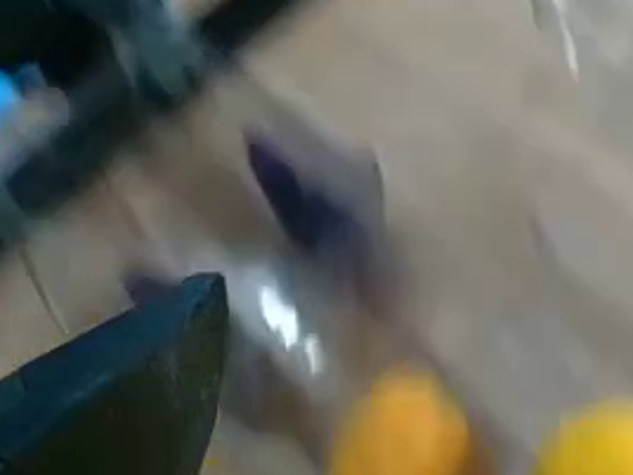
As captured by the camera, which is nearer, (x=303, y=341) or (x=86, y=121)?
(x=303, y=341)

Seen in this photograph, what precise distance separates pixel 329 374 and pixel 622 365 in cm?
15.8

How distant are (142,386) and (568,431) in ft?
0.86

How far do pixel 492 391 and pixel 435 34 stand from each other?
27.9cm

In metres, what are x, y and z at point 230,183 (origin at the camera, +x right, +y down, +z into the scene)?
(-0.059, -0.040, 0.561)

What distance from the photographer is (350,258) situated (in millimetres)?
470

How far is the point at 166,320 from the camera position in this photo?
3.68 inches

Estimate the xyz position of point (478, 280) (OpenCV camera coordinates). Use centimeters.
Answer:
(9.0, 2.3, 42.1)

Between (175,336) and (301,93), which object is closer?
(175,336)

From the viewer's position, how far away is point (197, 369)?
9.9cm

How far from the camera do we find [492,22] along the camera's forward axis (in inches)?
20.68

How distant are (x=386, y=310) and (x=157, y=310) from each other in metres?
0.35

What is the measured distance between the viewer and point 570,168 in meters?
0.43

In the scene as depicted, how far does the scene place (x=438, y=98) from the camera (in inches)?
20.12

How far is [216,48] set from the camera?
64.7 centimetres

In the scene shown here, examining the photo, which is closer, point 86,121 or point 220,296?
point 220,296

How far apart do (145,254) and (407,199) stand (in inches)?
7.77

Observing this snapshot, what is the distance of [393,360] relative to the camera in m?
0.42

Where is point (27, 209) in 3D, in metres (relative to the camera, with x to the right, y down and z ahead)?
(-0.225, -0.024, 0.643)

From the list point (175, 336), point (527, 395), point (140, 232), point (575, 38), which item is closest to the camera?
point (175, 336)

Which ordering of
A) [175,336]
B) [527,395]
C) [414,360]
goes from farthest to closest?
1. [414,360]
2. [527,395]
3. [175,336]

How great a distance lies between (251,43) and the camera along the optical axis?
0.65 meters

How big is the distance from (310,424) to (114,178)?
0.972 ft
